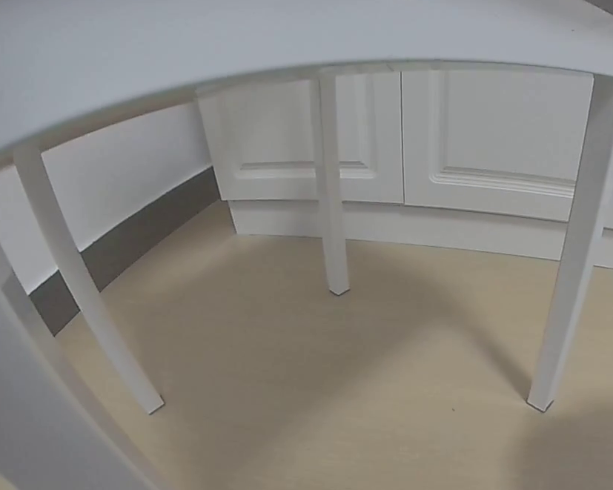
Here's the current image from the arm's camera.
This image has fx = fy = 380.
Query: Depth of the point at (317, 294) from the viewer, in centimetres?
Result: 65.3 cm
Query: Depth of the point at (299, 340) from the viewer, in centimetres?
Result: 55.4 cm
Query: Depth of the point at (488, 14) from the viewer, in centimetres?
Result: 11.1 cm
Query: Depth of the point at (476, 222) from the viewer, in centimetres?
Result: 66.4 cm
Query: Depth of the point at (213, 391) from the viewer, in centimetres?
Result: 50.2 cm
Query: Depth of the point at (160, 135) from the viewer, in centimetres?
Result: 96.8 cm
